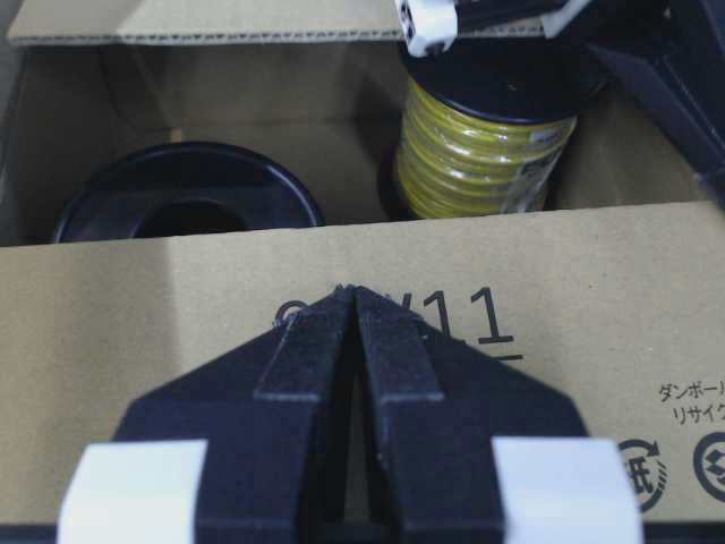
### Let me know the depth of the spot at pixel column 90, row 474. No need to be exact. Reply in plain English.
Roughly 80 millimetres from the viewpoint.

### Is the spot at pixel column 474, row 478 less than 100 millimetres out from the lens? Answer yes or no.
yes

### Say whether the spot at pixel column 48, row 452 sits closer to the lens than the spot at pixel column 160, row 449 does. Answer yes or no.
no

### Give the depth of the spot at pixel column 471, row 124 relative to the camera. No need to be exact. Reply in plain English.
Close to 283 millimetres.

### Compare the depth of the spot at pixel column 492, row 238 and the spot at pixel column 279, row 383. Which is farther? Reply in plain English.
The spot at pixel column 492, row 238 is more distant.

